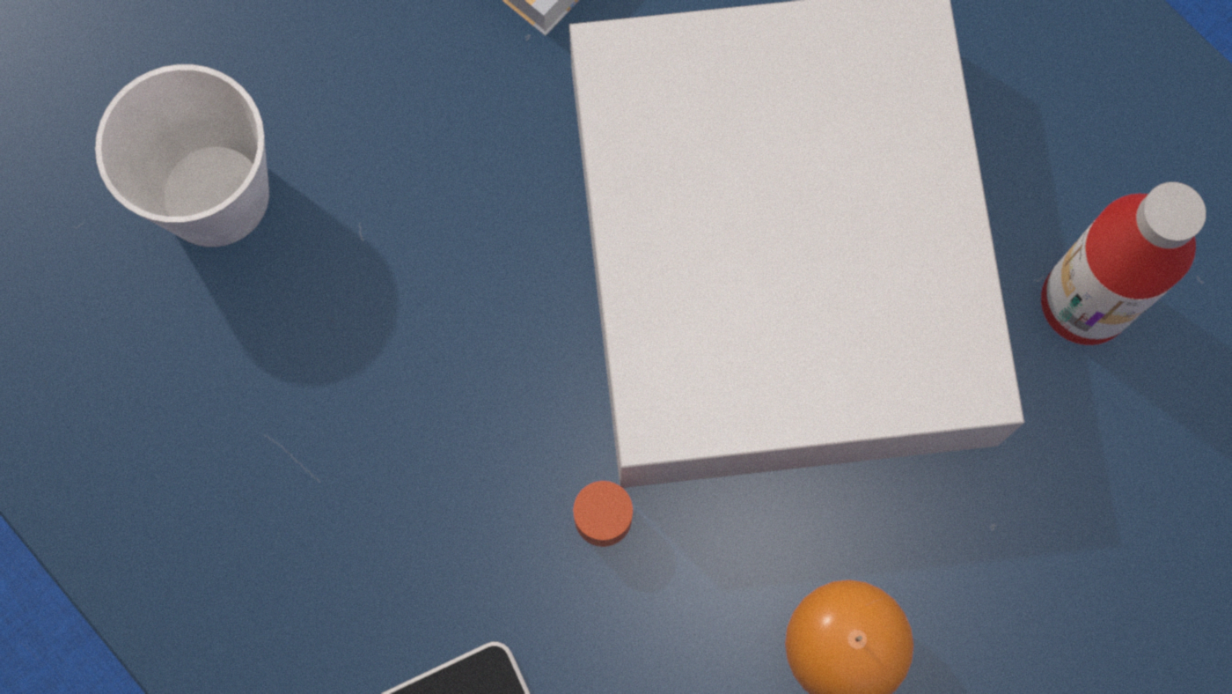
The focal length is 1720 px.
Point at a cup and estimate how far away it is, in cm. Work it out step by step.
Location: (187, 153)
Endpoints: (109, 105), (268, 191)
Apparent size = √((268 − 109)² + (191 − 105)²) = 181 px
Physical size ≈ 9.7 cm
Distance from the camera = focal length × physical size ÷ apparent size = 1720 × 9.7 ÷ 181 = 92.2 cm
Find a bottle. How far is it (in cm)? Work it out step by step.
Location: (1123, 263)
Endpoints: (1090, 226), (1160, 296)
Apparent size = √((1160 − 1090)² + (296 − 226)²) = 99 px
Physical size ≈ 5.0 cm
Distance from the camera = focal length × physical size ÷ apparent size = 1720 × 5.0 ÷ 99 = 86.9 cm
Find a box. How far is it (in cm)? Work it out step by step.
Location: (789, 239)
Endpoints: (594, 257), (986, 211)
Apparent size = √((986 − 594)² + (257 − 211)²) = 395 px
Physical size ≈ 21.6 cm
Distance from the camera = focal length × physical size ÷ apparent size = 1720 × 21.6 ÷ 395 = 94.1 cm
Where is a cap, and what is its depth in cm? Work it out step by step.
Location: (603, 513)
Endpoints: (603, 481), (603, 546)
Apparent size = 546 − 481 = 65 px
Physical size ≈ 3.5 cm
Distance from the camera = focal length × physical size ÷ apparent size = 1720 × 3.5 ÷ 65 = 92.6 cm
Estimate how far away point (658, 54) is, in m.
0.965
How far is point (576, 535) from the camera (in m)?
0.965
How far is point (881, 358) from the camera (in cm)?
92.3
